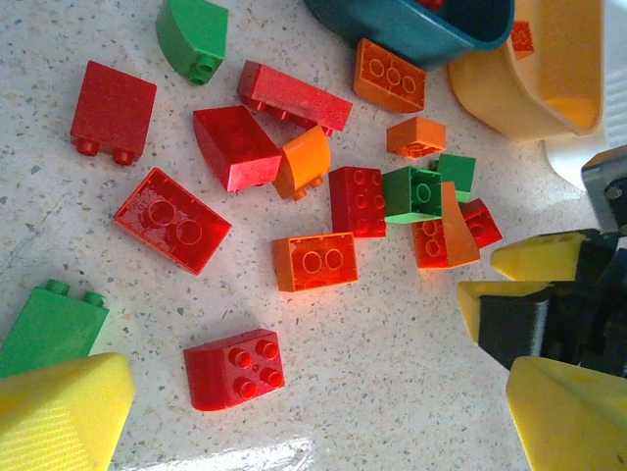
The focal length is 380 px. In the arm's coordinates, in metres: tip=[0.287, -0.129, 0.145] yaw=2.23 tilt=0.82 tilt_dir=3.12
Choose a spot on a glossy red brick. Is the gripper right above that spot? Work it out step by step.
Glossy red brick: pixel (233, 370)
Spot straight below the gripper: (178, 326)
Gap right in the image ≈ 0.024 m
Gap up in the image ≈ -0.023 m
Image right, in the arm's axes = (cos(yaw), sin(yaw)) = (cos(2.23), sin(2.23)) = (-0.612, 0.790)
Image up, in the arm's axes = (-sin(yaw), cos(yaw)) = (-0.790, -0.612)
Move = gap right × image right + gap up × image up = 0.024 × (-0.612, 0.790) + (-0.023) × (-0.790, -0.612) = (0.003, 0.033) m
New position = tip + move = (0.287, -0.129) + (0.003, 0.033) = (0.290, -0.096) m
Distance to move = √(0.003² + 0.033²) = 0.033 m
Lined up (within 0.02 m)? 0.033 ≥ 0.02, so no
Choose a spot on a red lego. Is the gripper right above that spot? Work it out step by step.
Red lego: pixel (116, 100)
Spot straight below the gripper: (178, 326)
Gap right in the image ≈ -0.039 m
Gap up in the image ≈ 0.109 m
Image right, in the arm's axes = (cos(yaw), sin(yaw)) = (cos(2.23), sin(2.23)) = (-0.612, 0.790)
Image up, in the arm's axes = (-sin(yaw), cos(yaw)) = (-0.790, -0.612)
Move = gap right × image right + gap up × image up = -0.039 × (-0.612, 0.790) + 0.109 × (-0.790, -0.612) = (-0.062, -0.098) m
New position = tip + move = (0.287, -0.129) + (-0.062, -0.098) = (0.225, -0.227) m
Distance to move = √((-0.062)² + (-0.098)²) = 0.116 m
Lined up (within 0.02 m)? 0.116 ≥ 0.02, so no
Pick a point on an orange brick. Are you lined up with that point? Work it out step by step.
Orange brick: pixel (388, 80)
Spot straight below the gripper: (178, 326)
Gap right in the image ≈ 0.133 m
Gap up in the image ≈ 0.168 m
Image right, in the arm's axes = (cos(yaw), sin(yaw)) = (cos(2.23), sin(2.23)) = (-0.612, 0.790)
Image up, in the arm's axes = (-sin(yaw), cos(yaw)) = (-0.790, -0.612)
Move = gap right × image right + gap up × image up = 0.133 × (-0.612, 0.790) + 0.168 × (-0.790, -0.612) = (-0.214, 0.002) m
New position = tip + move = (0.287, -0.129) + (-0.214, 0.002) = (0.073, -0.127) m
Distance to move = √((-0.214)² + 0.002²) = 0.214 m
Lined up (within 0.02 m)? 0.214 ≥ 0.02, so no
